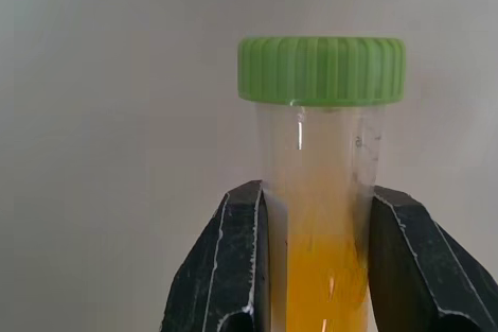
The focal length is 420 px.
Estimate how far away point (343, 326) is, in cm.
9.2
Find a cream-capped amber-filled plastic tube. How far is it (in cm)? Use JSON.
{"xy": [321, 90], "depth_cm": 7.8}
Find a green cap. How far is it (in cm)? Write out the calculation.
Pixel: (292, 70)
Edges: (321, 37), (321, 105)
Size in the image = 105 - 37 = 68 px
Actual size ~ 1.2 cm
Depth = focal length * actual size / size in the image = 420 * 1.2 / 68 = 7.4 cm
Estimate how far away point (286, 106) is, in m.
0.080
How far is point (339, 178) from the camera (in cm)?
8.4
